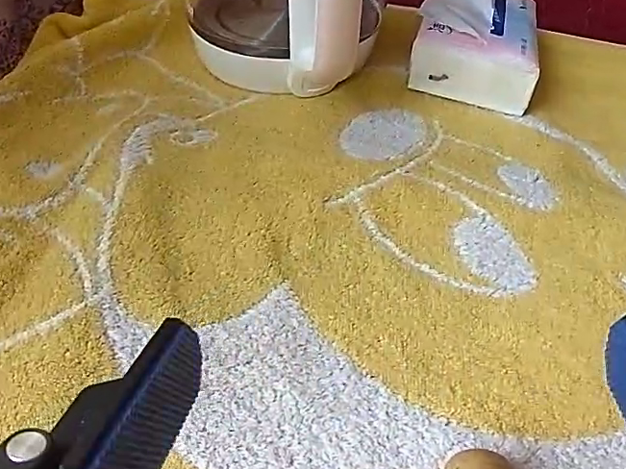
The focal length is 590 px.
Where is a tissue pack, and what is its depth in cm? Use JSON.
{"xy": [475, 46], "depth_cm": 41.5}
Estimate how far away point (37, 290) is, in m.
0.25
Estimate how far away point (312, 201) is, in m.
0.32
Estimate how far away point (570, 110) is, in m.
0.46
